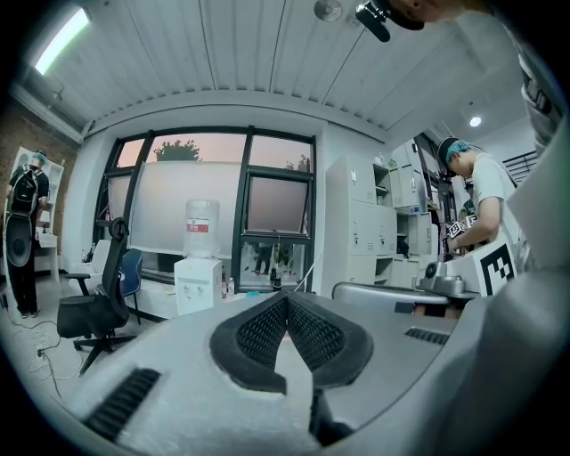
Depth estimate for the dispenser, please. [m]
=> I'd estimate 0.86 m.
